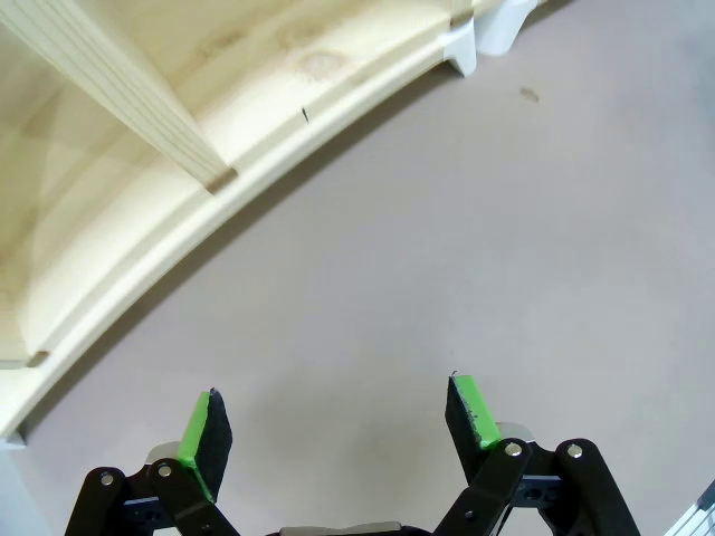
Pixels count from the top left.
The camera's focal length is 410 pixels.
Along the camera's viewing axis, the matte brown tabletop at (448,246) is 26.5 cm out.
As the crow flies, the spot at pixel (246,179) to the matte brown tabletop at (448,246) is 13.7 cm.
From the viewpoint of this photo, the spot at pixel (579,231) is 25.6 cm away.
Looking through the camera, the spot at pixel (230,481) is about 25.7 cm away.
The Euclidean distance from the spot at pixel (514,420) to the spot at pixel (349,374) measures 11.5 cm.
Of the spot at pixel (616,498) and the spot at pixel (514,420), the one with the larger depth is the spot at pixel (514,420).
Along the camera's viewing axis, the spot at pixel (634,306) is 24.3 cm out.
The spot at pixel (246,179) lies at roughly 23.1 cm from the camera.
